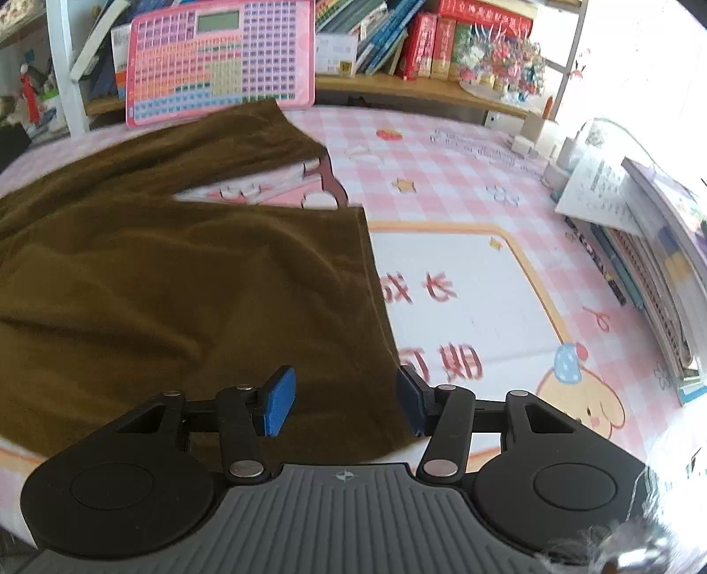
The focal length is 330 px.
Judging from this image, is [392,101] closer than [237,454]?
No

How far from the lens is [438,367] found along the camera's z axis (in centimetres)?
19.6

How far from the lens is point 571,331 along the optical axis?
0.222 meters

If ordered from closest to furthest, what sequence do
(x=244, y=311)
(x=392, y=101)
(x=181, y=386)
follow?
1. (x=181, y=386)
2. (x=244, y=311)
3. (x=392, y=101)

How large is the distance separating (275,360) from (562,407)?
19.2 cm

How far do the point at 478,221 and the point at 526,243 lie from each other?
0.053 metres

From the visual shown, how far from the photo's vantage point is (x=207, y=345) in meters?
0.182

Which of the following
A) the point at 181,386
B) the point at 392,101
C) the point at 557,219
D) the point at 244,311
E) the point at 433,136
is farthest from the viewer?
the point at 392,101

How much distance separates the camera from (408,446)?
16.1 centimetres

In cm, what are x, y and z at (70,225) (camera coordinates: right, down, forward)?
(-23.1, -5.9, 20.4)

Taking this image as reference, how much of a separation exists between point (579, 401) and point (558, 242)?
18.8 centimetres

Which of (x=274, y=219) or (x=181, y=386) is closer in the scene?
(x=181, y=386)

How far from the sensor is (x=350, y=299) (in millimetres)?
209

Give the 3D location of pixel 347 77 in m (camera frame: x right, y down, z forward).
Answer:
(0.007, -0.374, 0.478)

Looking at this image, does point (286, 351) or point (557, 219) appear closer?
point (286, 351)

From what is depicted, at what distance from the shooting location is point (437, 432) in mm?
70

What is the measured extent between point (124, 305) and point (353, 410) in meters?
0.161

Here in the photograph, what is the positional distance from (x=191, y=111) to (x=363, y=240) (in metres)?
0.390

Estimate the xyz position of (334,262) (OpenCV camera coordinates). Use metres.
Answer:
(-0.006, -0.022, 0.225)

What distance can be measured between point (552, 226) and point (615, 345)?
0.519ft

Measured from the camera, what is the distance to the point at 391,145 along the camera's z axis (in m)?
0.388

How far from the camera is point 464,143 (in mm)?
430

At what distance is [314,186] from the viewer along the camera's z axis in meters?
0.309
